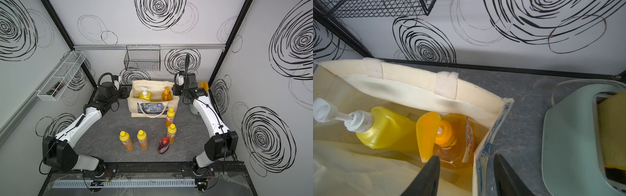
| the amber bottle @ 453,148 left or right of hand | Left |
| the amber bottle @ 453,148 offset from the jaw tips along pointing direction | 6.2 cm |
